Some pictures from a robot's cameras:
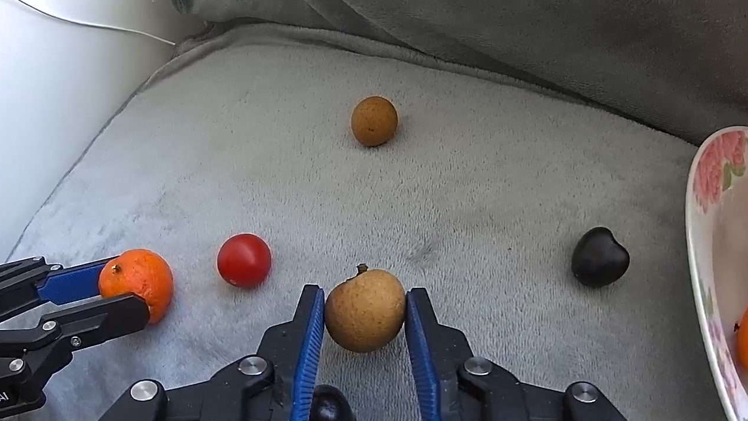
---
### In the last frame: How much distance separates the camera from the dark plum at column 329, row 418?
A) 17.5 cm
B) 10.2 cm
B) 10.2 cm

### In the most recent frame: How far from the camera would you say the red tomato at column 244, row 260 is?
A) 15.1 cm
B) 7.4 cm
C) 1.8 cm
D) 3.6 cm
A) 15.1 cm

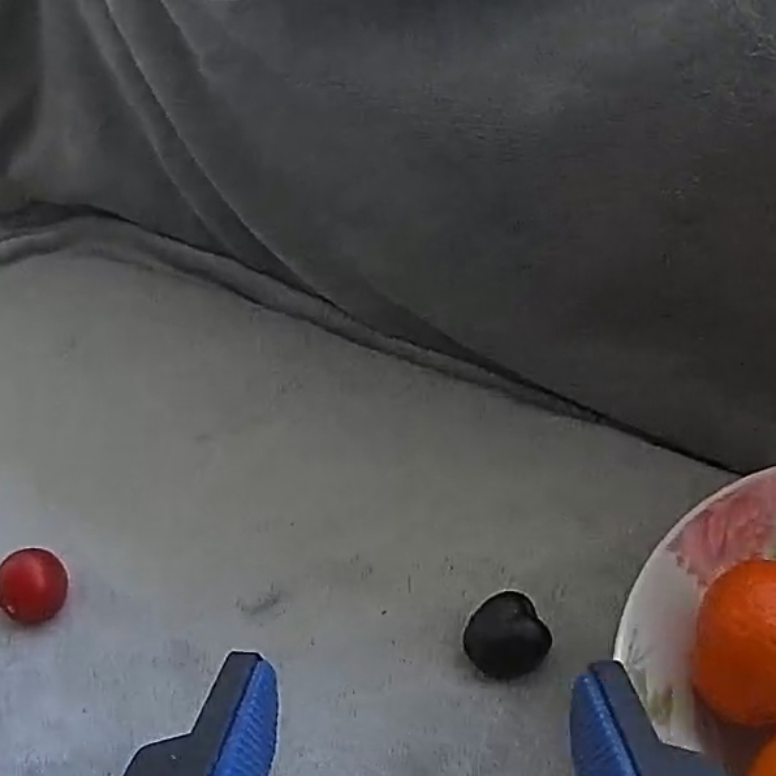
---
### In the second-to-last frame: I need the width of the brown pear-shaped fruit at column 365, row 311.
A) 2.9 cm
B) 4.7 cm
A) 2.9 cm

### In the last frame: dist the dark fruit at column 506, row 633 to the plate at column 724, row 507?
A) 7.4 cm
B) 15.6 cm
A) 7.4 cm

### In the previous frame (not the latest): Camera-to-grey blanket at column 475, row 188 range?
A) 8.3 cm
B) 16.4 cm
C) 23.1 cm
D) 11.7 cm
B) 16.4 cm

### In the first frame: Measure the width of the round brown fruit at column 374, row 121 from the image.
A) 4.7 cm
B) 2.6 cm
B) 2.6 cm

